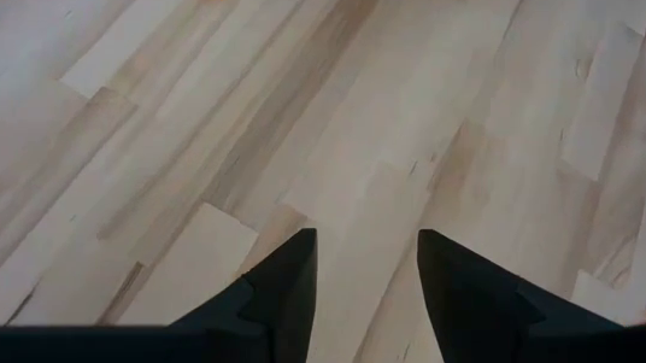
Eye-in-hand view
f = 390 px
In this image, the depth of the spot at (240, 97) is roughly 27.8 cm.
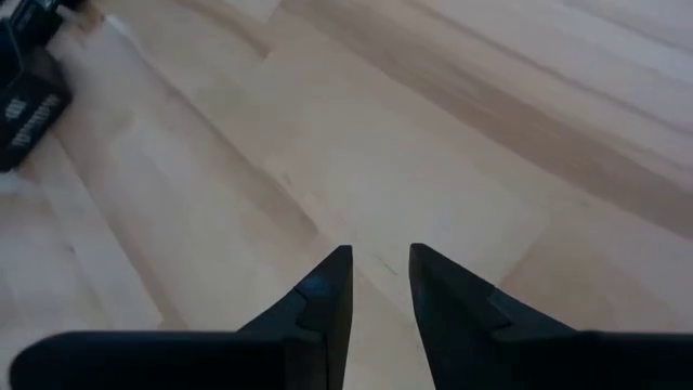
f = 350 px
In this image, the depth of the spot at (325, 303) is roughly 6.8 cm.
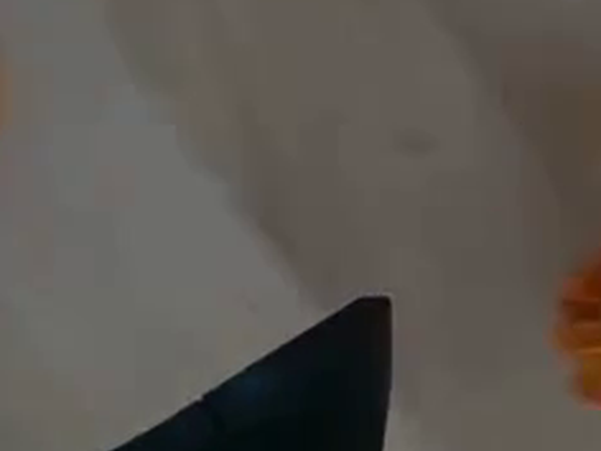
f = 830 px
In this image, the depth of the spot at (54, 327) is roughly 16.1 cm.
